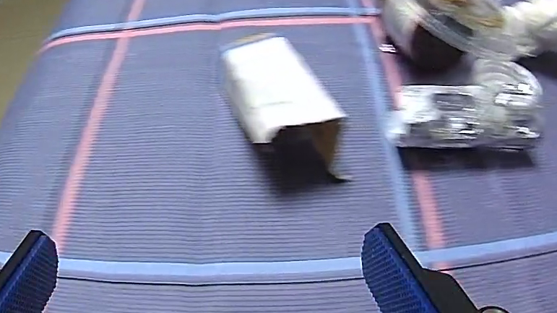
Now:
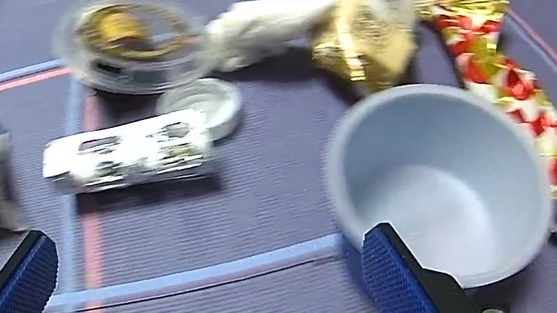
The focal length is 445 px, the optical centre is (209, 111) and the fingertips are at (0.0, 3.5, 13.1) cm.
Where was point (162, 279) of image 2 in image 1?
[502, 243]
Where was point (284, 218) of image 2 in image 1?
out of view
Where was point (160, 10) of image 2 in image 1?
out of view
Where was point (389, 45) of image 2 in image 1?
out of view
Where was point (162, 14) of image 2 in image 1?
out of view
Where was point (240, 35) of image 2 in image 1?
[544, 26]
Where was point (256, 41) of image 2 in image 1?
[552, 35]
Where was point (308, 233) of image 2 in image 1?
out of view
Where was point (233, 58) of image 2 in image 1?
[525, 47]
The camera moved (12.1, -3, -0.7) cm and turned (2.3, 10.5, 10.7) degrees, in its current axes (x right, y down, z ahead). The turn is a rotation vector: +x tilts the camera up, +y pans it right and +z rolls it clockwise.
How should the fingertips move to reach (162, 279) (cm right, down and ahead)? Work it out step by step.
Match in image 1: (502, 243)
Lens distortion: too large to triangulate
Depth by eye ≈ 17.6 cm
Right of the camera ≈ -2.0 cm
Down from the camera ≈ 7.0 cm
From the fingertips = (right, down, depth) - fingertips = (-2.0, 7.0, 17.6) - (0.0, 3.5, 13.1) = (-2.0, 3.5, 4.5) cm
Would closing now pinch that exact spot? no
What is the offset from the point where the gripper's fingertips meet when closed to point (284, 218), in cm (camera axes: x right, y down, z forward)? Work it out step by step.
Match in image 1: out of view, so can't triangulate
Depth by eye ≈ 18.9 cm
Right of the camera ≈ 3.3 cm
Down from the camera ≈ 4.7 cm
From the fingertips = (right, down, depth) - fingertips = (3.3, 4.7, 18.9) - (0.0, 3.5, 13.1) = (3.3, 1.2, 5.8) cm
Would closing now pinch that exact spot? no
